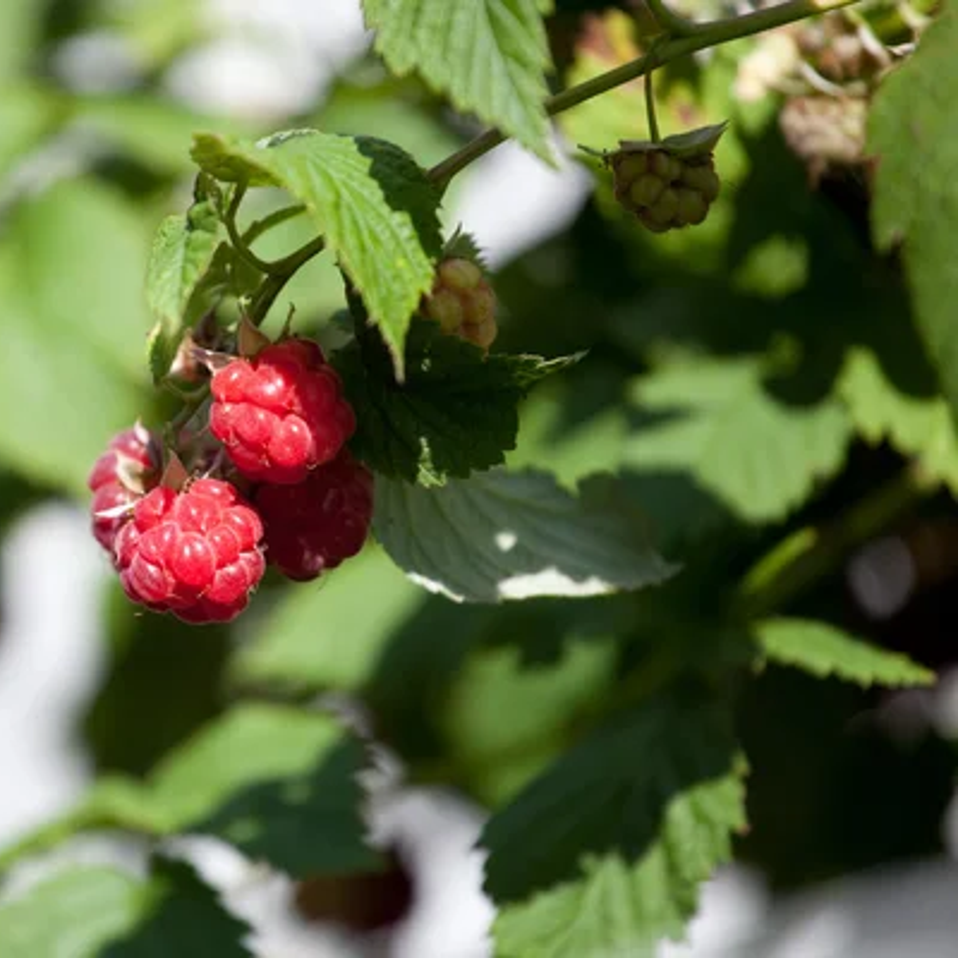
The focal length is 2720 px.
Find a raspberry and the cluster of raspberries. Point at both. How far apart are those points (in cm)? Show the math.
Raspberry: at (192, 552), depth ≈ 34.0 cm
Cluster of raspberries: at (238, 492), depth ≈ 35.4 cm
Gap across the image ≈ 0.9 cm
Depth gap = 35.4 - 34.0 = 1.4 cm
Total distance = √(gap across the image² + depth gap²) = √(0.9² + 1.4²) = 1.7 cm
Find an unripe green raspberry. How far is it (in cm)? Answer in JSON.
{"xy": [667, 178], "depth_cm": 33.5}
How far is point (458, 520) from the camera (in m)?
0.37
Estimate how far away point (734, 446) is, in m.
0.47
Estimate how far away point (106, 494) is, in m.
0.36
